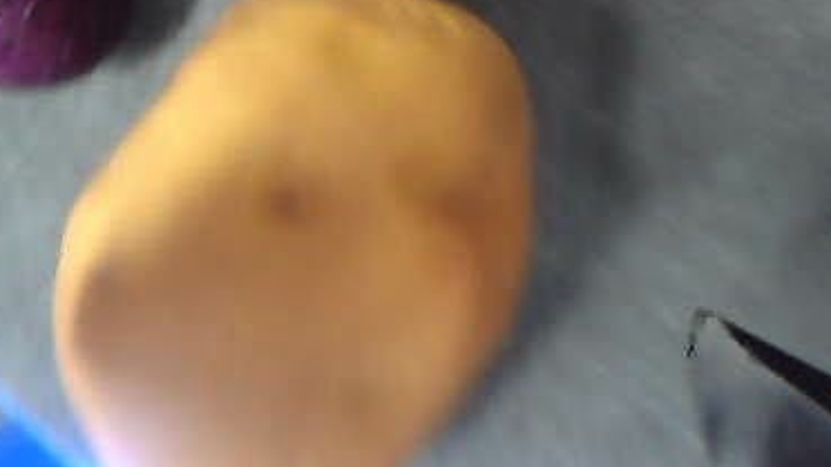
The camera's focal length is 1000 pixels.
- How much up-down offset separates the potato from the TCP's approach line in the tool frame? No need to be exact.
- 1 cm up
